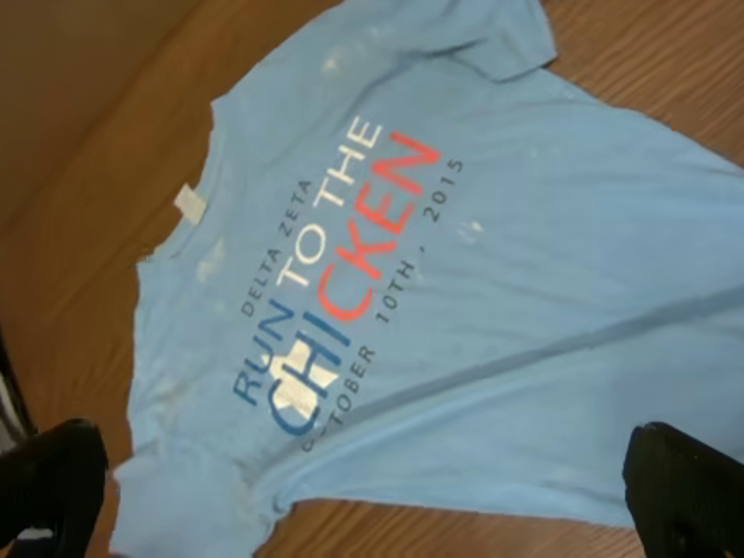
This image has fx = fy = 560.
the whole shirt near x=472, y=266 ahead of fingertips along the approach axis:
14.1 inches
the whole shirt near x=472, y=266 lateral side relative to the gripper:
right
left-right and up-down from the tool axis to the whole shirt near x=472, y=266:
right: 3.6 inches / down: 5.7 inches
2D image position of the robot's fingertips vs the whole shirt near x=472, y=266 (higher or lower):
lower
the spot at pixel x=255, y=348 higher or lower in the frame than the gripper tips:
higher
